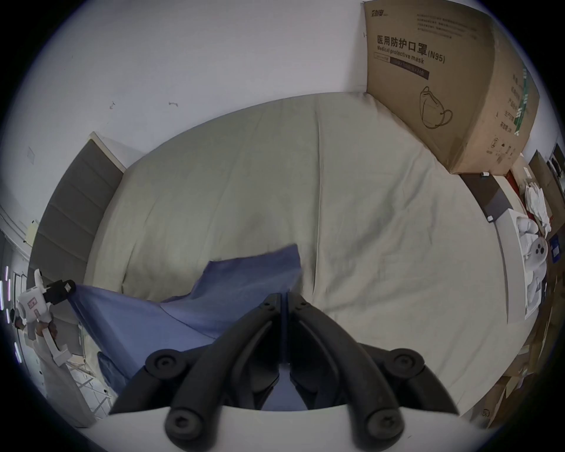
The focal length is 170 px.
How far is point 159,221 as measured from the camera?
38.0 centimetres

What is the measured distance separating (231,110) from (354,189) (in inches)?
27.38

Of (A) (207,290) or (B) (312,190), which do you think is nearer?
(A) (207,290)

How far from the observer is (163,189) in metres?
0.45

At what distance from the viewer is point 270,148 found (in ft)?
1.37

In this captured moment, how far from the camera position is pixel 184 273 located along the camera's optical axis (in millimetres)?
290

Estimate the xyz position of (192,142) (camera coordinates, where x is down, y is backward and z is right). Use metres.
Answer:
(-0.343, -0.565, -0.365)

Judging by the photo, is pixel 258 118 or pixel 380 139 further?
pixel 258 118

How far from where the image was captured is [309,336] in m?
0.07

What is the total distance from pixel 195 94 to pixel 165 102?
0.16 metres

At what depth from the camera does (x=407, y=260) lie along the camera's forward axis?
0.22 m

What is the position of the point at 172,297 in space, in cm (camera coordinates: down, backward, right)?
(14.3, -26.8, -21.9)

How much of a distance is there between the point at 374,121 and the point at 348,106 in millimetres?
139

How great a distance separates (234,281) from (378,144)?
45.9 centimetres

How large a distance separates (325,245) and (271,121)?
0.47 metres

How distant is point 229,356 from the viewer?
0.05 metres

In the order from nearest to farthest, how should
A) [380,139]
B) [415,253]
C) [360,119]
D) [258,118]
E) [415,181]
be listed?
[415,253] < [415,181] < [380,139] < [360,119] < [258,118]

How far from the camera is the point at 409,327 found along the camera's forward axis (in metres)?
0.17

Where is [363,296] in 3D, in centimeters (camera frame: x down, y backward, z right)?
(10.4, -21.6, 12.1)

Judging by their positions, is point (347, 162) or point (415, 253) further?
point (347, 162)

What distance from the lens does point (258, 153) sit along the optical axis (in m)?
0.42

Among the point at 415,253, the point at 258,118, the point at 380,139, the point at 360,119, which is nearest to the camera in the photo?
the point at 415,253

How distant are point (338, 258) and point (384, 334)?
0.14 metres
